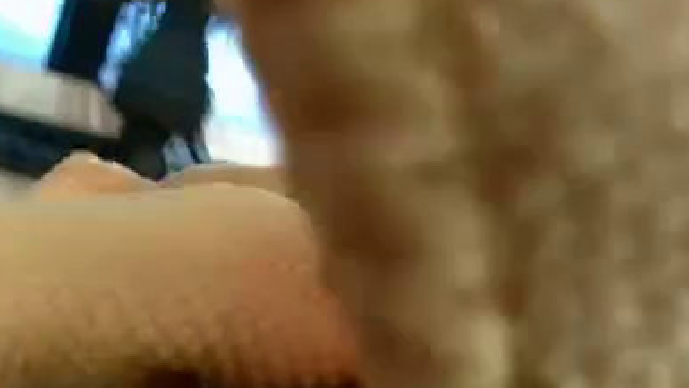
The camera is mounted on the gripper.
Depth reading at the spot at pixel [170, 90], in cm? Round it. ~50 cm
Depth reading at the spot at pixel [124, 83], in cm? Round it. ~49 cm
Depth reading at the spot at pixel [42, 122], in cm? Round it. ~54 cm
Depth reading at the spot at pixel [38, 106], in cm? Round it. ~58 cm
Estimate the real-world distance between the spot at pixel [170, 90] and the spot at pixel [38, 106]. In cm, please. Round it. ~18 cm
